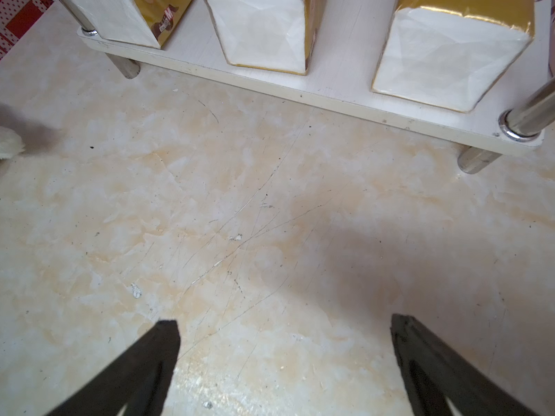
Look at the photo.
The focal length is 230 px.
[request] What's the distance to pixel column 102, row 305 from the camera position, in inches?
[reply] 9.9 in
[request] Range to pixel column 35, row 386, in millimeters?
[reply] 235 mm
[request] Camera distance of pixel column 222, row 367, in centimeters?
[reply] 22.2 cm
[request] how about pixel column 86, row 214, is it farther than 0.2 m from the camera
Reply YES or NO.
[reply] YES
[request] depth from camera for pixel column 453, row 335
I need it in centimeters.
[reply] 20.8 cm
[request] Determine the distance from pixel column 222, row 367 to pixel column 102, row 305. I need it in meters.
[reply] 0.143 m
